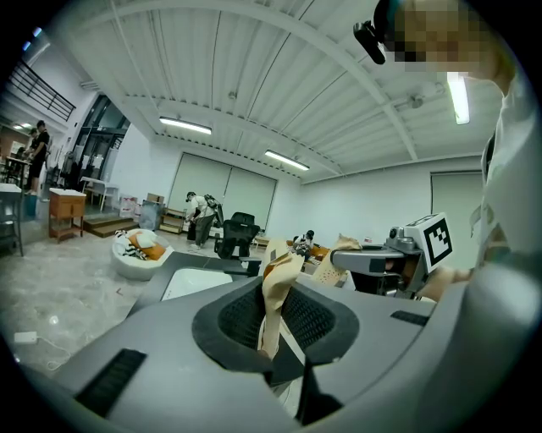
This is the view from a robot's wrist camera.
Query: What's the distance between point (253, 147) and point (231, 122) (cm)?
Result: They're about 136.7 centimetres apart.
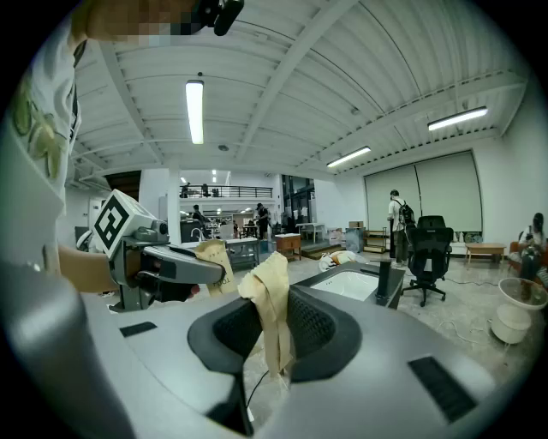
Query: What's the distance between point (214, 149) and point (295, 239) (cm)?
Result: They're about 331.0 centimetres apart.
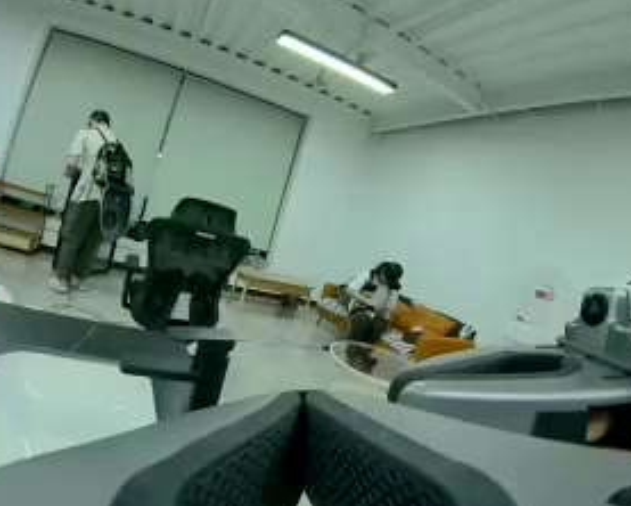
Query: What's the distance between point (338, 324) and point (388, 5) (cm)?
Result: They're about 330.3 centimetres apart.
